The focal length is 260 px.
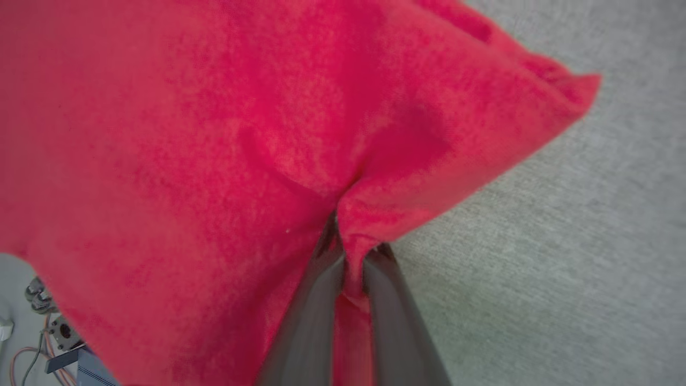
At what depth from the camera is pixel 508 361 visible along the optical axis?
9.6cm

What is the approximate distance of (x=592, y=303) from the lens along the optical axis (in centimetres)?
8.7

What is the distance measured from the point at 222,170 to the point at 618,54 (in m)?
0.139

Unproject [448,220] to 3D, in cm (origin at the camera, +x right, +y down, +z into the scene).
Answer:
(3.7, 1.0, 9.2)

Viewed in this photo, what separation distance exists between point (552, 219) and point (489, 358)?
57 mm

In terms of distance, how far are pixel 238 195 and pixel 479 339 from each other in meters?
0.106

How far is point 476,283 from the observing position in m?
0.093

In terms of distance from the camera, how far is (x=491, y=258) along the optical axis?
9.1cm

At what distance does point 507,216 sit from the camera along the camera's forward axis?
0.088 metres

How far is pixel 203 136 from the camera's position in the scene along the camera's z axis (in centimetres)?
10.1

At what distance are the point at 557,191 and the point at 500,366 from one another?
6.8cm

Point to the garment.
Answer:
(214, 134)

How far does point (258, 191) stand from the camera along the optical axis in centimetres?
10.0

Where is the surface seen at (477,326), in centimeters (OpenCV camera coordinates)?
(5.0, 5.0, 9.6)

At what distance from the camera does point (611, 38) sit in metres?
0.077
